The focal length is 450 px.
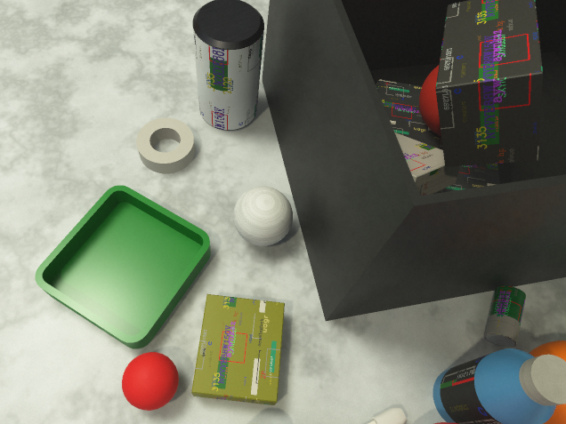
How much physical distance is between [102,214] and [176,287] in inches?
4.38

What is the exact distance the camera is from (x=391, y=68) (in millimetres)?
577

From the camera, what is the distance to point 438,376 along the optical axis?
404mm

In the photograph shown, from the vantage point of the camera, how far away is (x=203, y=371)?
35.6 cm

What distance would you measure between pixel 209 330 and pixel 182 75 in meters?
0.32

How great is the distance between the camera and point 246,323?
379mm

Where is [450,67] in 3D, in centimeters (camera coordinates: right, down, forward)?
(11.8, -10.2, 32.8)

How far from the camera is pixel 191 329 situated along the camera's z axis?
398 millimetres

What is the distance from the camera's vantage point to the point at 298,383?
38.7cm

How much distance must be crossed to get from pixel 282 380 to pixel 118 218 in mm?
221

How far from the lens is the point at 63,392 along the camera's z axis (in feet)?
1.18

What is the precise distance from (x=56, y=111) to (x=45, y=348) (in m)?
0.26

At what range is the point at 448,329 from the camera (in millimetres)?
426

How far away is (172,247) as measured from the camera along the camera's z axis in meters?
0.43

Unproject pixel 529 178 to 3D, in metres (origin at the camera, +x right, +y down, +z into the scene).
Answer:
(0.273, -0.037, 0.518)

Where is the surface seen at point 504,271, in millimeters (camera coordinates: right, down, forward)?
(186, 51, 388)

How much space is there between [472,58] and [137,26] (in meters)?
0.42
